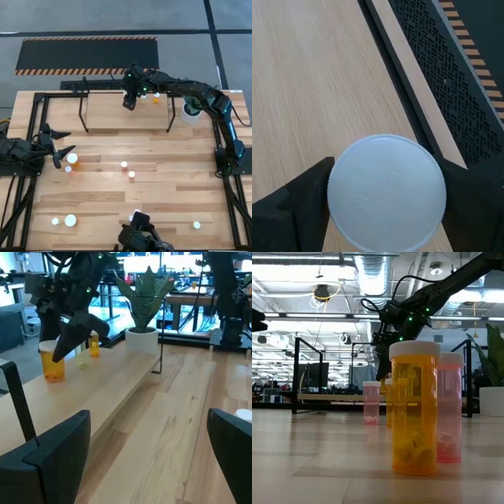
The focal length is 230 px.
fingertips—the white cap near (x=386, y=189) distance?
3.1 cm

